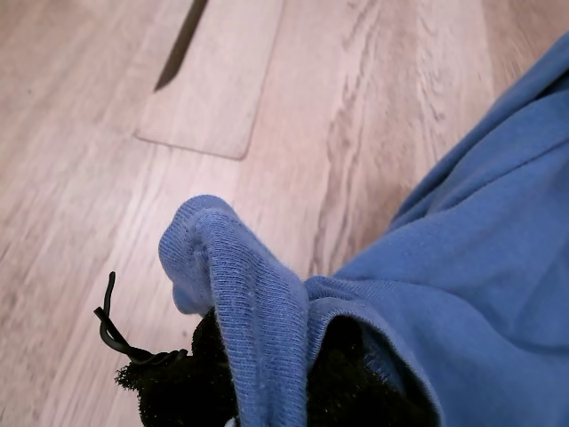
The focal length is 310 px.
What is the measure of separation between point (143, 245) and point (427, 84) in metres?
0.266

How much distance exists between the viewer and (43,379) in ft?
0.544

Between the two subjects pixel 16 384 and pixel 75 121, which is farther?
pixel 75 121

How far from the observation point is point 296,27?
292mm

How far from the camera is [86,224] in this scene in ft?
0.668

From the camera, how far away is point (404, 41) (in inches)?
11.54

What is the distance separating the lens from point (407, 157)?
242 mm

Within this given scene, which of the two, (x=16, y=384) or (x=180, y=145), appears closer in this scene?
(x=16, y=384)

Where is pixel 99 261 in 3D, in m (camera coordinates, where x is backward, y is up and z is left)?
(-0.194, -0.033, 0.118)

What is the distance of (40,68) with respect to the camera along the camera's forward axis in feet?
0.825

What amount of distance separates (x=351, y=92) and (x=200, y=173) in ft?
0.477

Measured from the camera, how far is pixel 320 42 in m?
0.286

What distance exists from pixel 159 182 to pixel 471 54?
0.303 metres

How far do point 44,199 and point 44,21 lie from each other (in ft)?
0.594

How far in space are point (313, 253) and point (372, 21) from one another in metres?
0.241

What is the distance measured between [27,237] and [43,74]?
142mm

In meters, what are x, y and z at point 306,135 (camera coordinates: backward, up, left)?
(-0.244, 0.059, -0.016)

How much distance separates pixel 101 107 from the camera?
0.794 ft

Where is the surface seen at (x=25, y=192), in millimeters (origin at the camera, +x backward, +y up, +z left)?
(-209, 12, 177)

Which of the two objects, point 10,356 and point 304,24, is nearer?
point 10,356

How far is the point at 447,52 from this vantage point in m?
0.291
